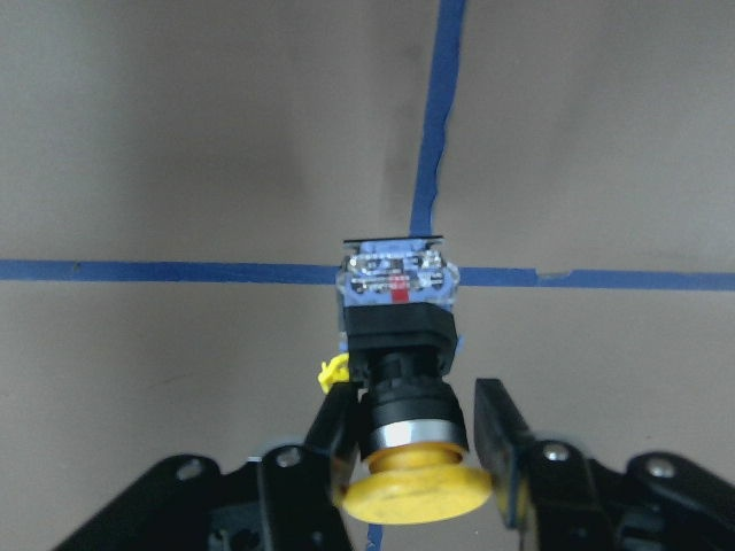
Prompt: Depth check: is point (311,359) in front of point (64,25) from the camera's point of view?
Response: Nope

Prompt: Figure out whether point (419,417) or point (410,122) is nearer the camera. Reply in plain English.
Response: The nearer one is point (419,417).

Prompt: From this vantage point, how far off is point (93,457)? Reply in plain English.
Response: Around 278 mm.

Prompt: does point (263,25) sit closer to the lens than point (226,395) does
Response: Yep

Prompt: Find the distance between point (419,417) and point (93,457). Reply in plain English.
Response: Around 217 mm.

Prompt: How far does point (64,25) sit from point (226,395)? Reply in plain English.
Response: Somewhere around 166 mm.

